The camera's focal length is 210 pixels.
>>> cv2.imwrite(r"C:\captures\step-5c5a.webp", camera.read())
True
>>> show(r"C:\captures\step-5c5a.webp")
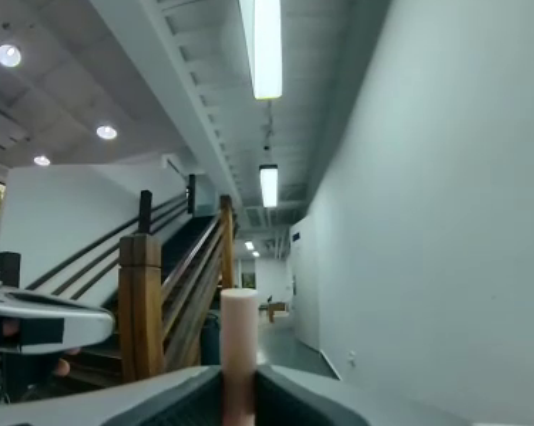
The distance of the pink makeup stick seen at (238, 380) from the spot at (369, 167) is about 1.416 m.
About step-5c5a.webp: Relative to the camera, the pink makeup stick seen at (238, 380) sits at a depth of 0.079 m.
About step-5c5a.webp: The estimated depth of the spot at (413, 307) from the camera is 0.806 m.
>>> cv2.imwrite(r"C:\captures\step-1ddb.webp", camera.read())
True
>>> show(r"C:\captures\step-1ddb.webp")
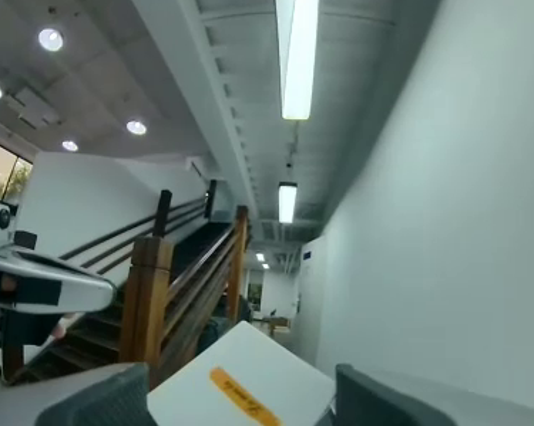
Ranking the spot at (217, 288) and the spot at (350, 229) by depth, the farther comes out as the spot at (217, 288).
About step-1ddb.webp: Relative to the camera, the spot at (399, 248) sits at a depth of 1.051 m.
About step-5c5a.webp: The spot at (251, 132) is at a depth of 2.269 m.
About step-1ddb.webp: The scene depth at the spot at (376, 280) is 1.265 m.
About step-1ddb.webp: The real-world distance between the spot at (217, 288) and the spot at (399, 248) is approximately 1.968 m.
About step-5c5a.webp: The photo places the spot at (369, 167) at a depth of 1.291 m.
